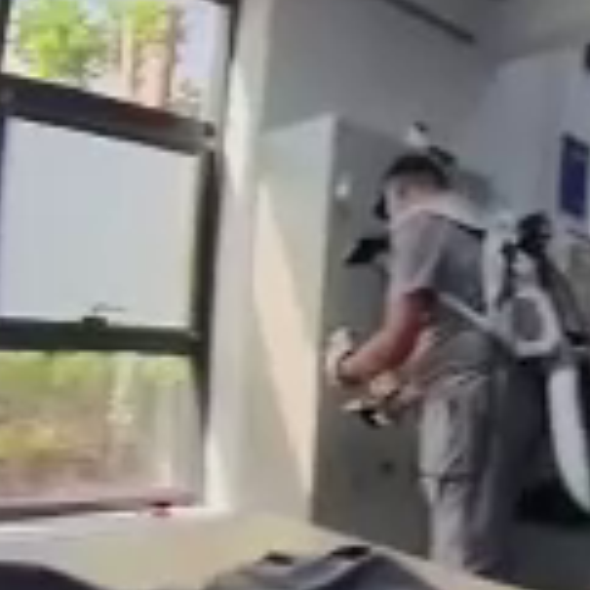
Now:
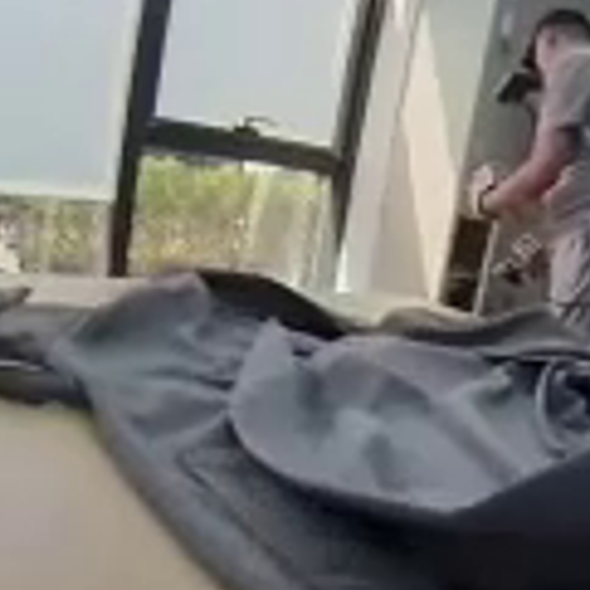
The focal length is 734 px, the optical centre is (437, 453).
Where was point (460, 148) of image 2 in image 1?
[314, 318]
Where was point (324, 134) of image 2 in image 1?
[175, 315]
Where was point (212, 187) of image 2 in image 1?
[68, 379]
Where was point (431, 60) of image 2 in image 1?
[275, 231]
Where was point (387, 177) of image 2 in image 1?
[245, 353]
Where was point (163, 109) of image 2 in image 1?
[2, 308]
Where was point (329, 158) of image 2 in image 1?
[183, 339]
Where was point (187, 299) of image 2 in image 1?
out of view
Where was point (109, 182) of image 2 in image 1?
out of view
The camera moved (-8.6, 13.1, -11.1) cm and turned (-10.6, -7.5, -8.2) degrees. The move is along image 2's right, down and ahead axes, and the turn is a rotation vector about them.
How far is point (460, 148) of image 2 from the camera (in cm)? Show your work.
Same point in image 1: (314, 318)
Lens distortion: too large to triangulate
Depth ≈ 243.8 cm
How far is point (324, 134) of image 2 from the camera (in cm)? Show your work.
Same point in image 1: (175, 315)
Lens distortion: too large to triangulate
Depth ≈ 290.8 cm
